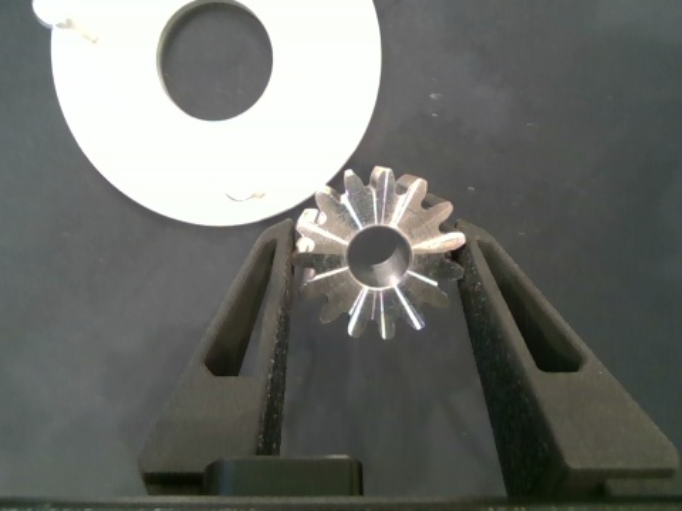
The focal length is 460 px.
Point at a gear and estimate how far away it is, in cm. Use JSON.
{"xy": [378, 290], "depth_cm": 11.2}
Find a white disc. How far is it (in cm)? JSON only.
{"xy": [218, 172], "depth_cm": 20.2}
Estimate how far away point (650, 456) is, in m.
0.063
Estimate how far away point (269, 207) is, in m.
0.203
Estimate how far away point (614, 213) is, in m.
0.202
